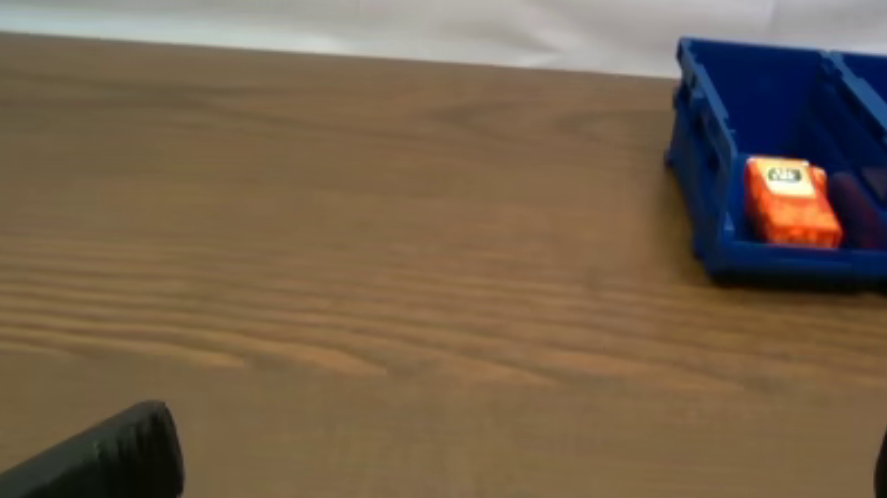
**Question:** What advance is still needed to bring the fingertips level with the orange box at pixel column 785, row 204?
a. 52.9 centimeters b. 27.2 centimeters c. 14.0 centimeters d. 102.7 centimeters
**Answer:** b

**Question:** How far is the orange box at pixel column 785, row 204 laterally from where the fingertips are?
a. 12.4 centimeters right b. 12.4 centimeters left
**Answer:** a

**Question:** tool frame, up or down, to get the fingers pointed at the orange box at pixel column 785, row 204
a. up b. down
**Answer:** b

